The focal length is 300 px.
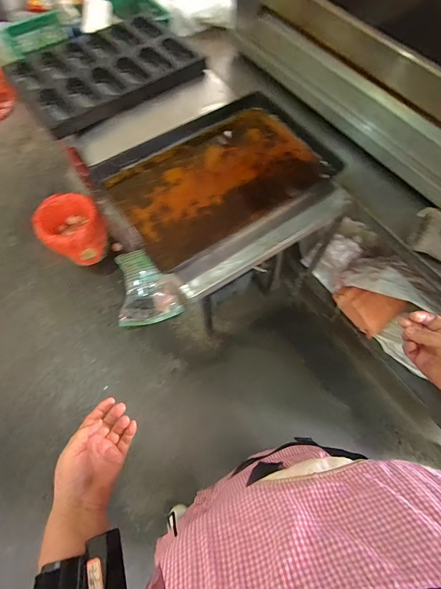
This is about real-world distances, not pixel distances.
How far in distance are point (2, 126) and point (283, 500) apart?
103.65 inches

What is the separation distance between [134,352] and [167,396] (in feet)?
0.800

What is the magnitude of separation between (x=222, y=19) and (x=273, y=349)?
53.21 inches

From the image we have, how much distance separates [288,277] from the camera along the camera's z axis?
1.424 m

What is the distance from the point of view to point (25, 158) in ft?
6.150

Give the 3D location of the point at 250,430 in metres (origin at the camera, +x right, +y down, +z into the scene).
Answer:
(0.131, 0.596, 1.316)

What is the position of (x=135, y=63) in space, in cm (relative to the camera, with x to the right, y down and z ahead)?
(-30.3, -82.1, 106.5)

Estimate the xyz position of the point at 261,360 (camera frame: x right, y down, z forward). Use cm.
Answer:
(19.1, 30.7, 139.1)

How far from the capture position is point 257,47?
1.066 metres

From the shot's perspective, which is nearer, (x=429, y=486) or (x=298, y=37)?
(x=429, y=486)

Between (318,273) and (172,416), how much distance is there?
35.39 inches

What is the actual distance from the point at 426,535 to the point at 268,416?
1.189m

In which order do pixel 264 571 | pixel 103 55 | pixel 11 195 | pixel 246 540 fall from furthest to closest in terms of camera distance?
pixel 11 195 → pixel 103 55 → pixel 246 540 → pixel 264 571

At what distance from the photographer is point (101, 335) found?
1.402m

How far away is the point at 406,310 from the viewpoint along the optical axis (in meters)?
1.182

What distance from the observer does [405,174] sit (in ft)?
2.846

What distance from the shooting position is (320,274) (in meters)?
1.323

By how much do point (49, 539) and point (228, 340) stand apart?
43.82 inches

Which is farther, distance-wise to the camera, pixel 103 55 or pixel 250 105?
pixel 103 55

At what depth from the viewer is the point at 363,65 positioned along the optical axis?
84.0cm

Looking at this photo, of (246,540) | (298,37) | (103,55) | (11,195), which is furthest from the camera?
(11,195)

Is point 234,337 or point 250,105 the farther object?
point 234,337

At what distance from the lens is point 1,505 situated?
114.2 centimetres
